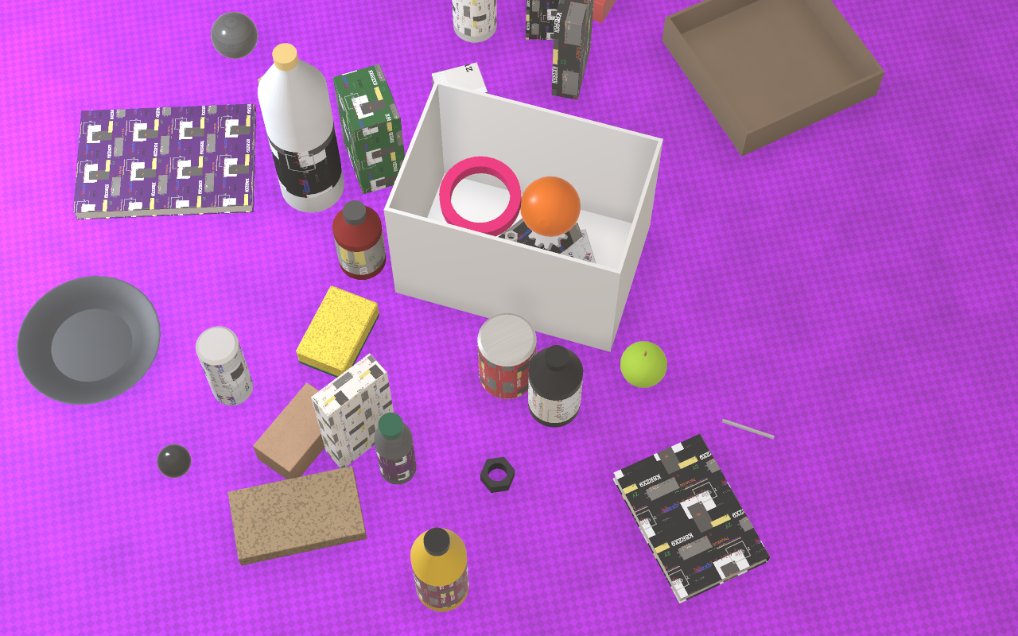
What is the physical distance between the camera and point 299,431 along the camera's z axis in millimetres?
2050

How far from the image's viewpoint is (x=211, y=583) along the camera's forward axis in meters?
2.010

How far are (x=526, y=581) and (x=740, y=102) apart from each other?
76.9 cm

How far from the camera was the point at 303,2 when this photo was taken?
7.885 ft

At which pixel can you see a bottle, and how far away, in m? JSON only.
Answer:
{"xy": [394, 449], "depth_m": 1.970}

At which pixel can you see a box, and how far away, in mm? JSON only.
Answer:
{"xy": [297, 515], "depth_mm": 2023}

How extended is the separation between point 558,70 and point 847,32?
42.0 cm

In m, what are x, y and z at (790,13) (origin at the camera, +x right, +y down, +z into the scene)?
(0.414, -0.447, 2.389)

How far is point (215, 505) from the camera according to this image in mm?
2056

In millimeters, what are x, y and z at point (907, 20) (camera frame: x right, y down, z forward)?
(584, -436, 2387)

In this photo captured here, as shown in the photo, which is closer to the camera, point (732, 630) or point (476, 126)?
point (732, 630)

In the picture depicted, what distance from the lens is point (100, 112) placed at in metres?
2.295

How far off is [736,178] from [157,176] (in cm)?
80.3

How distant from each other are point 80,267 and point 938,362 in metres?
1.153

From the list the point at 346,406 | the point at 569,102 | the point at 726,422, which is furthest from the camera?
the point at 569,102

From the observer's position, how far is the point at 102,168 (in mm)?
2254

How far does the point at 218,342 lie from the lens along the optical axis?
2.008m

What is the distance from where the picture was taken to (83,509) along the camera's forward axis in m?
2.054

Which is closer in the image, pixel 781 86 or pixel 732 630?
pixel 732 630
